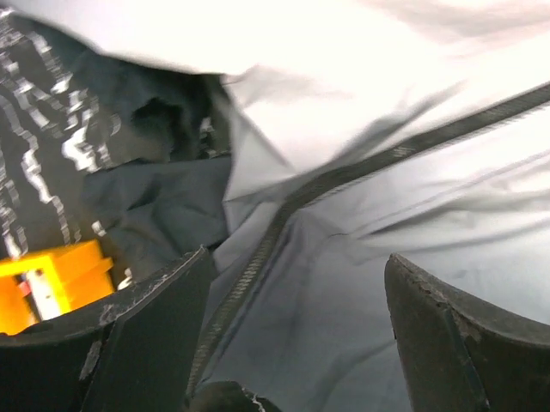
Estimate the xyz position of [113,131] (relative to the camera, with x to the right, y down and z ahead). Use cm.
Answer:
(-15.3, -7.1, 36.5)

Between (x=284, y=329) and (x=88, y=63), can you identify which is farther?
(x=284, y=329)

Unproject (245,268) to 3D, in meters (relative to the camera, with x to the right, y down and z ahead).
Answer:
(-0.022, 0.048, 0.291)

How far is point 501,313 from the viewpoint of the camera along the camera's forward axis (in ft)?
0.256

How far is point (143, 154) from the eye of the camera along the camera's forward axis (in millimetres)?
323

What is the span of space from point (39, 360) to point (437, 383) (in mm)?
82

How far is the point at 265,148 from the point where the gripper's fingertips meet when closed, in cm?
13.2

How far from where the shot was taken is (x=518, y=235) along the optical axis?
303mm

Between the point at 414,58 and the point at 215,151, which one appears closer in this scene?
the point at 414,58

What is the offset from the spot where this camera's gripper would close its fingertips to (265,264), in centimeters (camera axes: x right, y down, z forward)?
(-1.6, 2.8, 15.2)

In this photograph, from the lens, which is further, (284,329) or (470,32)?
(284,329)

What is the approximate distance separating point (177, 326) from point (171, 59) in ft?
0.550

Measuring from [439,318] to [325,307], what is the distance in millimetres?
267

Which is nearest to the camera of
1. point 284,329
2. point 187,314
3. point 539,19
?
point 187,314

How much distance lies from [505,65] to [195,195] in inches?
10.13

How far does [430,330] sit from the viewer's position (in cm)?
9.1

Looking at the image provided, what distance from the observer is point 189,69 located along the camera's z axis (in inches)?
8.83

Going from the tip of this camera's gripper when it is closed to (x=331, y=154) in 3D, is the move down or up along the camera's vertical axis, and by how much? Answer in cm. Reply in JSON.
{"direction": "up", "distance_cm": 5.6}

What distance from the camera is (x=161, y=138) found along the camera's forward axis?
0.306 meters

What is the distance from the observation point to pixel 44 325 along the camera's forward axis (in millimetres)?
78

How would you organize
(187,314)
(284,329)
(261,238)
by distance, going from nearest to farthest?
(187,314), (261,238), (284,329)

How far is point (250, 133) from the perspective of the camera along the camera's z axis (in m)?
0.266

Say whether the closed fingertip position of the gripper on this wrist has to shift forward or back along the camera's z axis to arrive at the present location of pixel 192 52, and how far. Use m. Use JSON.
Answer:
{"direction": "forward", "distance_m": 0.068}

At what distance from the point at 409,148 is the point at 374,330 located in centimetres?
17.7

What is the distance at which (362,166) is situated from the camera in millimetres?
276

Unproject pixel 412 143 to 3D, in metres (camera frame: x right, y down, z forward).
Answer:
(0.101, -0.045, 0.264)

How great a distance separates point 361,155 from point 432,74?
77 mm
